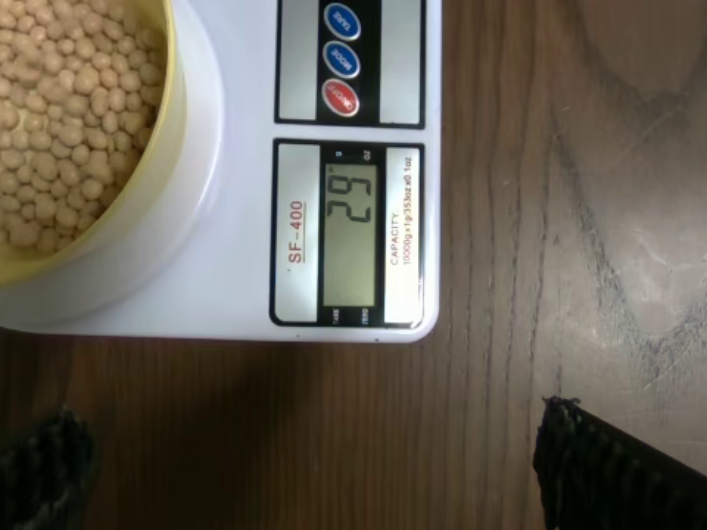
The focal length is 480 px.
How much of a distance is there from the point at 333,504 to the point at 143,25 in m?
0.185

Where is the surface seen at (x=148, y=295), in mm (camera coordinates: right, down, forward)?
(-75, 11, 169)

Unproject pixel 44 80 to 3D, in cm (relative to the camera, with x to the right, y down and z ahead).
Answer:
(-10.0, -6.0, 14.7)

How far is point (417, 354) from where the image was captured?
0.191 m

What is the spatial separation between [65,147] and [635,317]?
8.39 inches

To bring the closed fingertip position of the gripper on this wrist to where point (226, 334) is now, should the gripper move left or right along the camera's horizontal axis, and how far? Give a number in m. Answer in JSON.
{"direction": "left", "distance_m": 0.038}

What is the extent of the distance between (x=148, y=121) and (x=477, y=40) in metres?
0.135

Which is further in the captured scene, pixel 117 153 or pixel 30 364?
pixel 30 364

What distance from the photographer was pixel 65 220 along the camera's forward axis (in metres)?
0.139

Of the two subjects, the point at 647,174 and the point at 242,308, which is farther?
the point at 647,174

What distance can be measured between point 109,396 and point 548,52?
22.7 centimetres

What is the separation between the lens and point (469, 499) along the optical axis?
0.616ft

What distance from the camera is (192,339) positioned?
0.190m

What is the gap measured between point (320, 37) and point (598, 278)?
14.2 cm

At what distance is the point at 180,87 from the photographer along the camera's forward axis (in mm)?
124

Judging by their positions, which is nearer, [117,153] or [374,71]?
[117,153]

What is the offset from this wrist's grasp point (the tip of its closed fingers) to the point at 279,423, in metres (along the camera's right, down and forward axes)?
(-0.021, 0.029, 0.093)

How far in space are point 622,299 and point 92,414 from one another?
217mm

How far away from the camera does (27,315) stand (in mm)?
155

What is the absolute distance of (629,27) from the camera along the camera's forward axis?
7.89 inches

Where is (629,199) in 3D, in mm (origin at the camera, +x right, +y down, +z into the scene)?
(108, -26, 196)

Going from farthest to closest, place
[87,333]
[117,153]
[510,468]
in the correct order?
[510,468] → [87,333] → [117,153]

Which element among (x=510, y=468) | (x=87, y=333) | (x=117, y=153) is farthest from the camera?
(x=510, y=468)

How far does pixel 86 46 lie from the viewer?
0.148 meters

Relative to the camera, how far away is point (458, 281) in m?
0.193

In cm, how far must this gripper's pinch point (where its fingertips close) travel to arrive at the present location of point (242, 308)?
8.5

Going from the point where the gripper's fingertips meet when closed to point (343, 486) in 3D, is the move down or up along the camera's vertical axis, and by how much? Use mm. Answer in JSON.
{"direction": "down", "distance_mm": 53}
